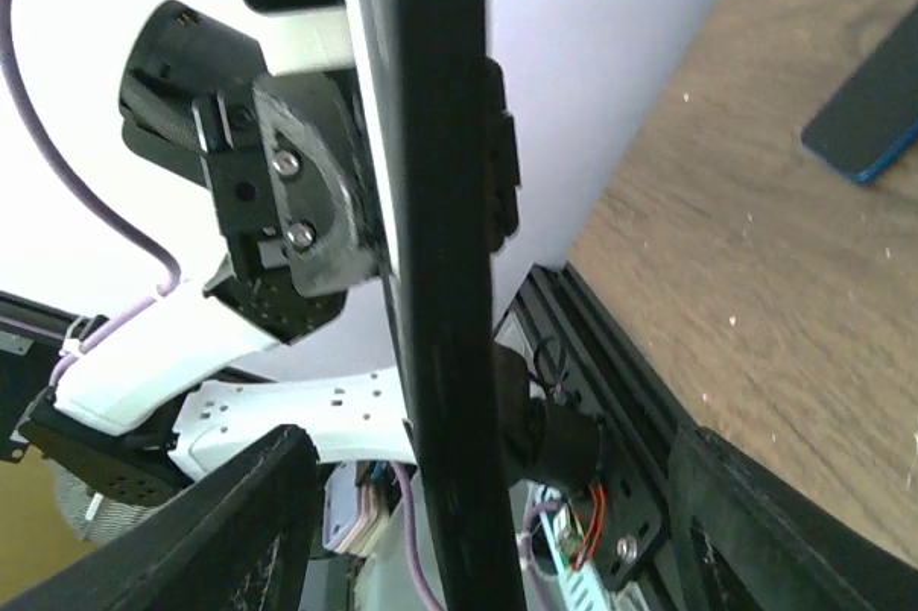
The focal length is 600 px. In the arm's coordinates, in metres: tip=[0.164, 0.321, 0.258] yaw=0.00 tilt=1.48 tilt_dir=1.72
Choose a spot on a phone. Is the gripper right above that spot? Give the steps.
Phone: pixel (917, 73)
Going straight down, the gripper lands: right of the picture
Offset right in the picture ≈ 0.097 m, after correcting for the viewing angle (in raw pixels, the point is left of the landing spot)
Offset up in the picture ≈ 0.278 m
Picture right, in the arm's axes = (cos(yaw), sin(yaw)) = (cos(0.00), sin(0.00)) = (1.000, 0.000)
Picture up, in the arm's axes = (-sin(yaw), cos(yaw)) = (0.000, 1.000)
Move = offset right * picture right + offset up * picture up = 0.097 * (1.000, 0.000) + 0.278 * (0.000, 1.000) = (0.097, 0.278) m
Goal = tip + move = (0.164, 0.321) + (0.097, 0.278) = (0.261, 0.599) m
Distance to move = sqrt(0.097^2 + 0.278^2) = 0.294 m
Lined up (within 0.02 m)? 0.294 >= 0.02, so no
